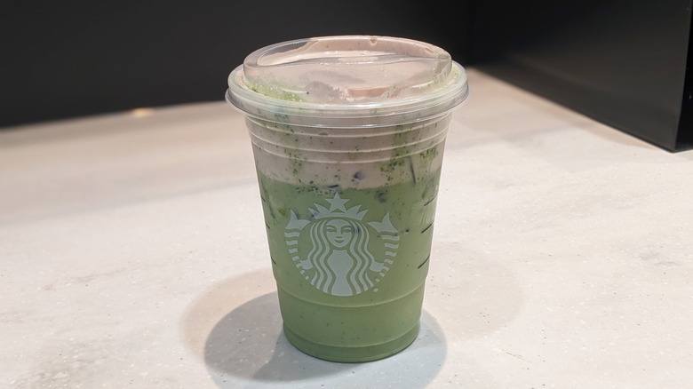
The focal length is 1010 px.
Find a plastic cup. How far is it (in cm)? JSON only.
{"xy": [349, 182], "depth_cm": 42.5}
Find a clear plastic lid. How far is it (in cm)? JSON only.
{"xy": [347, 80], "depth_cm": 43.2}
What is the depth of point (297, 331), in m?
0.481
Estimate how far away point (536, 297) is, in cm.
52.7
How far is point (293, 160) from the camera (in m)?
0.428
